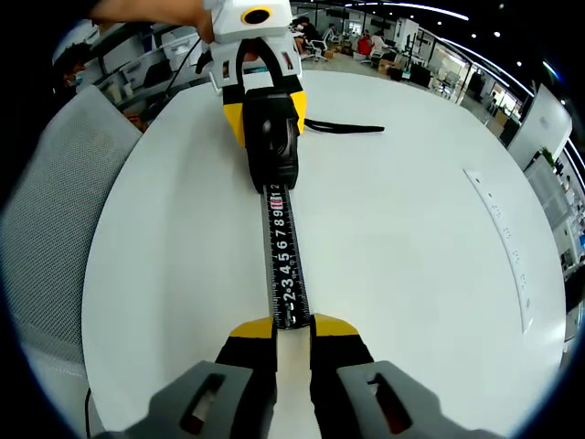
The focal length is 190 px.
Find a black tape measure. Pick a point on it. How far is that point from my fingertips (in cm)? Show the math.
Where the fingertips would meet: pixel (300, 315), depth ≈ 12.5 cm
Black tape measure: pixel (291, 313), depth ≈ 11.7 cm
Ahead = object depth − fingertip depth = 11.7 − 12.5 = -0.8 cm
Right of the fingertips ≈ -0.7 cm
Down from the fingertips ≈ -0.6 cm
Straight-line distance = √(ahead² + right² + down²) = √((-0.8)² + (-0.7)² + (-0.6)²) = 1.2 cm
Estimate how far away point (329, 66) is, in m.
2.658
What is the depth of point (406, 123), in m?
0.280
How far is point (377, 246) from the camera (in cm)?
15.6
